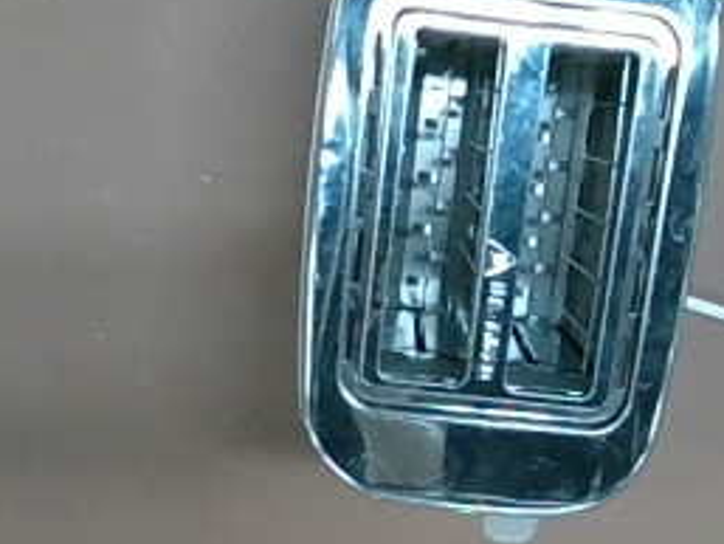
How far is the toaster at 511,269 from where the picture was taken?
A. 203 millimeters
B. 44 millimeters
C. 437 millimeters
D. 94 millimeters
C
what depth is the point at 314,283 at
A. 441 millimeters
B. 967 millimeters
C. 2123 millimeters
A
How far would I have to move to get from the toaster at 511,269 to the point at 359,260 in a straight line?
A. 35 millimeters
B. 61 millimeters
B
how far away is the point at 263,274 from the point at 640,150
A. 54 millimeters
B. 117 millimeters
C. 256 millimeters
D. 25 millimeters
C
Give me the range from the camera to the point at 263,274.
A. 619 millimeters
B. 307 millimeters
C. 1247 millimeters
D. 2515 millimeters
A
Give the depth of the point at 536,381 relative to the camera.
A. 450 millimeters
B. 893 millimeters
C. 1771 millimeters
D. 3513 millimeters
A
